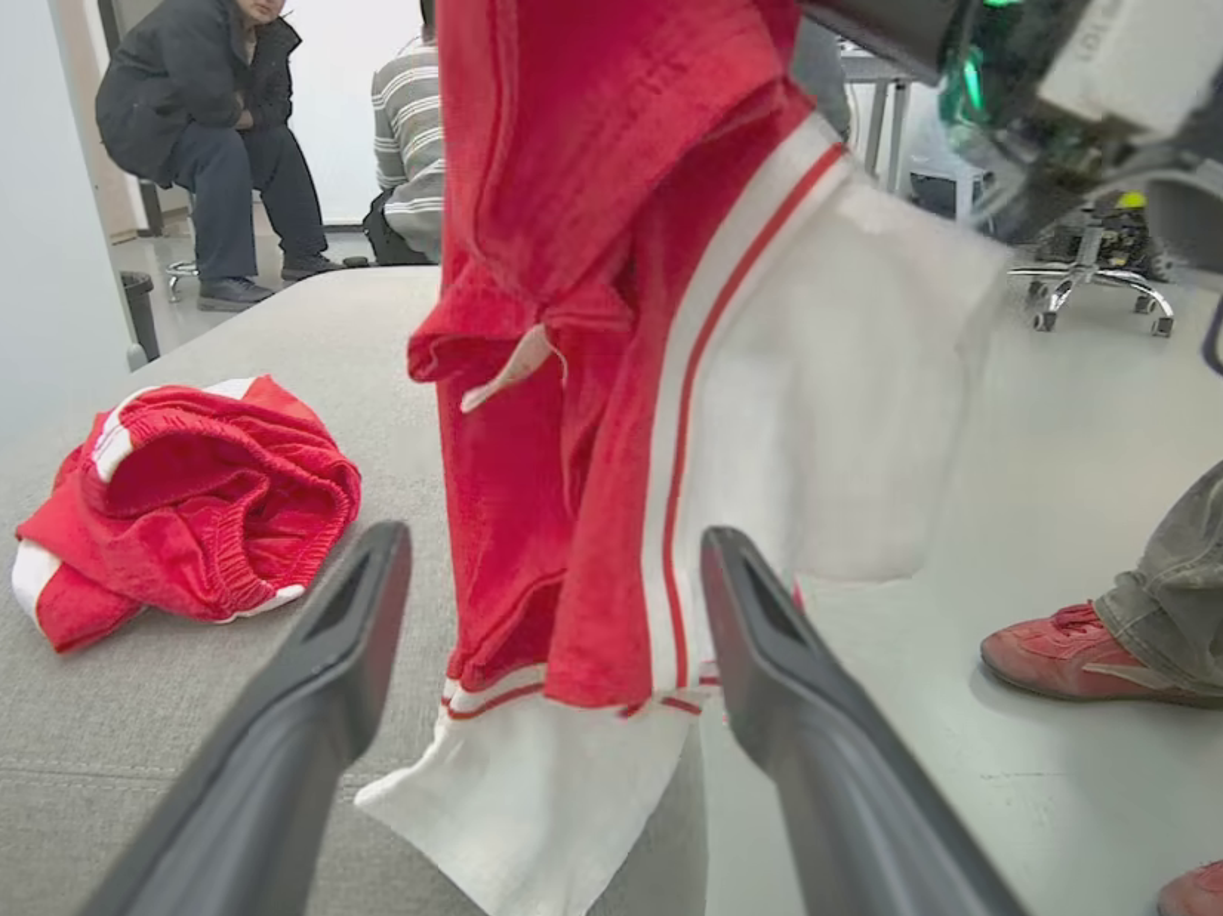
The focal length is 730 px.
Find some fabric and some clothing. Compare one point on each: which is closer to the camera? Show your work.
Fabric: pixel (200, 508), depth ≈ 36.6 cm
Clothing: pixel (410, 167), depth ≈ 186.3 cm
Comparison: 36.6 < 186.3
Answer: fabric
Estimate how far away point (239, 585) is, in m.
0.334
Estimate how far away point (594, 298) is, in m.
0.158
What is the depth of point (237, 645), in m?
0.343
